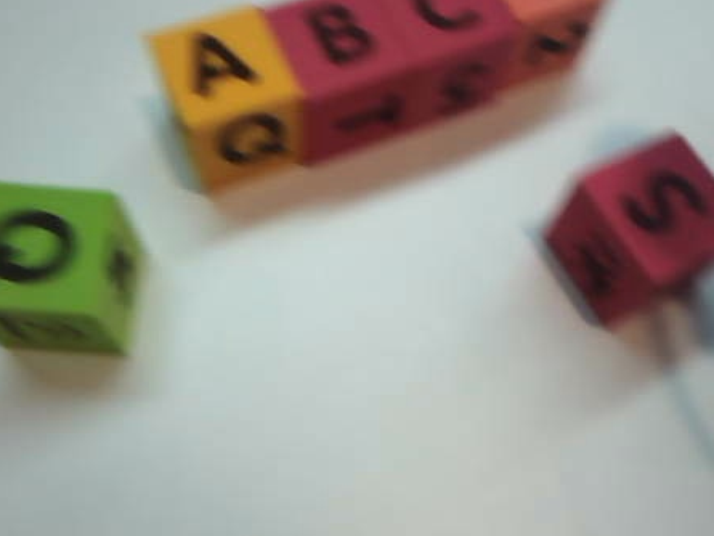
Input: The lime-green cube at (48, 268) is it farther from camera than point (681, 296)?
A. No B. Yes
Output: A
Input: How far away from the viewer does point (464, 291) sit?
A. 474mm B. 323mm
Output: B
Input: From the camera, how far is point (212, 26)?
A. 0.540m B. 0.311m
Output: B
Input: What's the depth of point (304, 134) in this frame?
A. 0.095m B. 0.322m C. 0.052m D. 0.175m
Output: B
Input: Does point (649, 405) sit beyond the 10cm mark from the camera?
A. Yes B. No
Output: A
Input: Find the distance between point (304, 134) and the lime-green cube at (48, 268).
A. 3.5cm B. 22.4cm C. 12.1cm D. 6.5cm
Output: C
